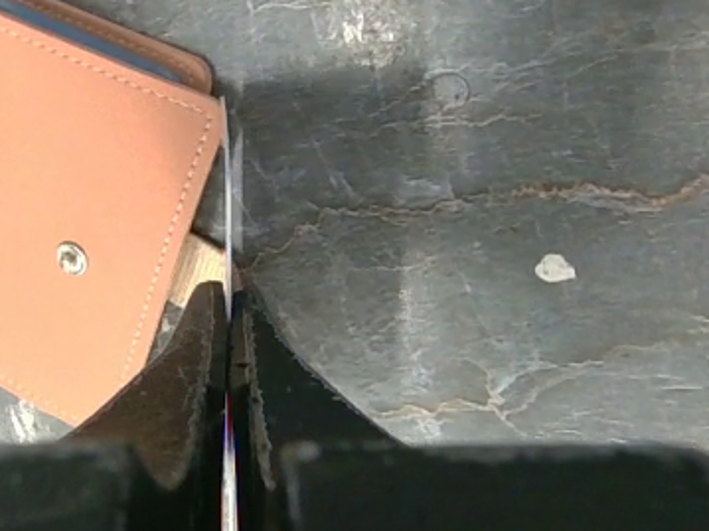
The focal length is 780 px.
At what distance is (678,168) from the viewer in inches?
5.74

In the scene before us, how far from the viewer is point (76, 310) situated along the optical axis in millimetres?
190

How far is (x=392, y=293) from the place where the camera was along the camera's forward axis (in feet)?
0.575

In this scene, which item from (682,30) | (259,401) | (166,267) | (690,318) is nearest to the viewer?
(259,401)

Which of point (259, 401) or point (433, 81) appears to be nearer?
point (259, 401)

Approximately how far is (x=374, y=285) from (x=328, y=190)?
0.024 meters

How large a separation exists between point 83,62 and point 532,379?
11.9 cm

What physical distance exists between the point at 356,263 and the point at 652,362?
0.062 meters

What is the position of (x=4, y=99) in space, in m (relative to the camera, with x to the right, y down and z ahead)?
(-0.081, -0.038, 0.169)

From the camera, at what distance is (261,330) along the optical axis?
0.119 m

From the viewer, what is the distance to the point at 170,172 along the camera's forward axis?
0.168m

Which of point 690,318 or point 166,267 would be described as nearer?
point 690,318

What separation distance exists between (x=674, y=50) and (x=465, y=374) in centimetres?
7.8

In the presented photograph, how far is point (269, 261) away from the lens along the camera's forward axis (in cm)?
18.3

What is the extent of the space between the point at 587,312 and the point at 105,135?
109mm

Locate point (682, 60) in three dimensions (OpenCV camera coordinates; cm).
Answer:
(5.5, -3.5, 13.8)

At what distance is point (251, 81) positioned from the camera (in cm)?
16.5

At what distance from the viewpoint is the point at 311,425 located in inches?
3.34

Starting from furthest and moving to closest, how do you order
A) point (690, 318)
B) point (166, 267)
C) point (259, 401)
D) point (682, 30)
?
point (166, 267) > point (690, 318) > point (682, 30) > point (259, 401)

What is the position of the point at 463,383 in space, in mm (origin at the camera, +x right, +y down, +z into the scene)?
(23, 26, 179)

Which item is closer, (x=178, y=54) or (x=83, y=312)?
(x=178, y=54)

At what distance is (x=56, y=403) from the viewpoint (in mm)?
206
